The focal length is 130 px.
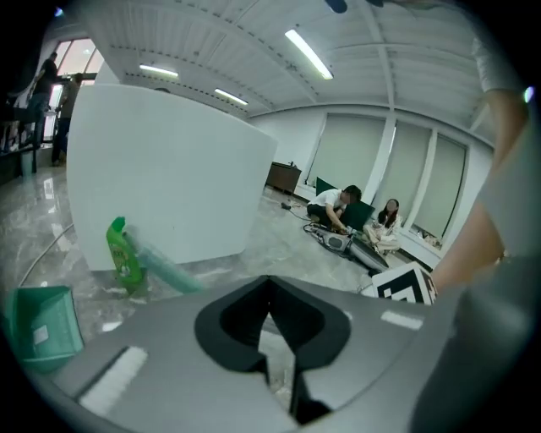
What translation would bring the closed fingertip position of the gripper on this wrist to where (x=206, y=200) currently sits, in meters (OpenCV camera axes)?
(-0.219, -0.108, 0.300)

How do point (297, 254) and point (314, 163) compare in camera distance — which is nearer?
point (297, 254)

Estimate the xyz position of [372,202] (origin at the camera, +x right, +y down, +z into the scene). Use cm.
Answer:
(209.9, -28.6, 216.1)

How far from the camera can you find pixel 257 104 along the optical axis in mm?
3844

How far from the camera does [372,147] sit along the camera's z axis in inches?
81.77

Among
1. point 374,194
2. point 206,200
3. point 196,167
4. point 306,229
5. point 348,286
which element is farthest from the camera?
point 374,194

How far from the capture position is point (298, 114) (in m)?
3.189

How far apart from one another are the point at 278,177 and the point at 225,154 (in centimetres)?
304.3

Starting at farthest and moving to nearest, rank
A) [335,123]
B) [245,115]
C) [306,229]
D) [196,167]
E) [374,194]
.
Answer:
[245,115], [335,123], [374,194], [306,229], [196,167]

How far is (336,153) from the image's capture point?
2.662 meters

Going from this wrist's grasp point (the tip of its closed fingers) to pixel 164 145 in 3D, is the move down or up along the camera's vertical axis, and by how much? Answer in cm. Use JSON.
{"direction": "up", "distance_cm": 24.6}

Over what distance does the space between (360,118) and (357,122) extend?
0.109m

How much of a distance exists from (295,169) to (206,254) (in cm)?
304.9

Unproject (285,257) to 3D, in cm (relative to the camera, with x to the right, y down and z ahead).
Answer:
(9.8, 24.1, 72.6)

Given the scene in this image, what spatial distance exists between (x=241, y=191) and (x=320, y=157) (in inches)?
124.97

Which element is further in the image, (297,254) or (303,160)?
(303,160)

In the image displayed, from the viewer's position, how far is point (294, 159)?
3.413 m

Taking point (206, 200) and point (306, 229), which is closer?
point (206, 200)

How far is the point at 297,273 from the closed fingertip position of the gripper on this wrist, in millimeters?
581

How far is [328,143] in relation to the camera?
276.5 cm

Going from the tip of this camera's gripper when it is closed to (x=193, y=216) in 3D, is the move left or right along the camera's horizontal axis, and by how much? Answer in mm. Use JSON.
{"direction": "left", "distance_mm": 265}

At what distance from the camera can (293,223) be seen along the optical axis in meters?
1.327

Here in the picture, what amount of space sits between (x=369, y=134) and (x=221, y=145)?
3.303 meters

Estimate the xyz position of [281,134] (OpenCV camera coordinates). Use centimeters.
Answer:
(42.5, -261.8, 366.2)

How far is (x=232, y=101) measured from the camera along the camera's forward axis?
3.979 m

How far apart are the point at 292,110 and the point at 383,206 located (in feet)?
12.339

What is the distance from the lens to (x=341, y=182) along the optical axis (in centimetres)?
263.6
